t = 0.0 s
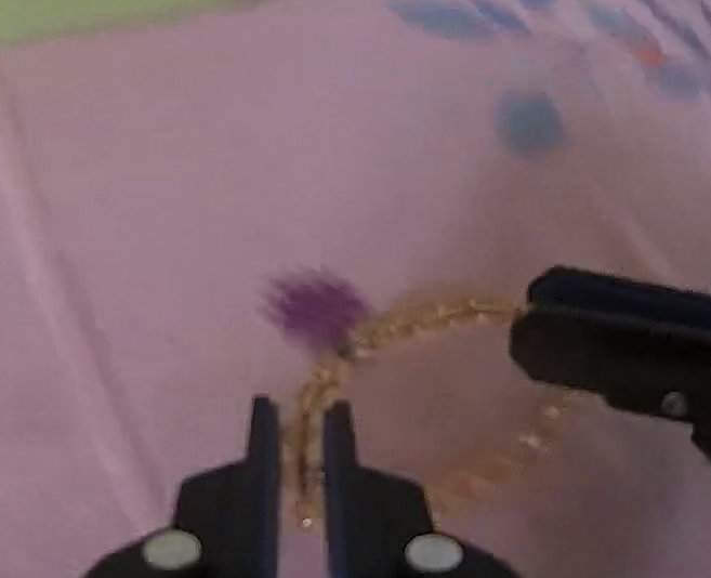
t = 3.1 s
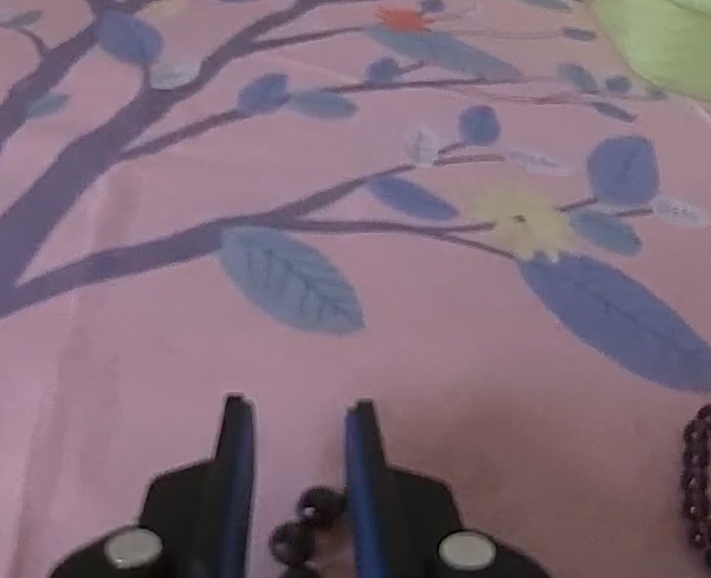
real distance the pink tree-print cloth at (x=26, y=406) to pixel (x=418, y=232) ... 11.8 cm
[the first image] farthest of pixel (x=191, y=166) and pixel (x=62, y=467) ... Pixel (x=191, y=166)
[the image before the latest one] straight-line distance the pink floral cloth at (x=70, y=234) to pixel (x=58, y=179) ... 2.0 cm
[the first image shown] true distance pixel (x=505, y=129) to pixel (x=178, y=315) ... 13.1 cm
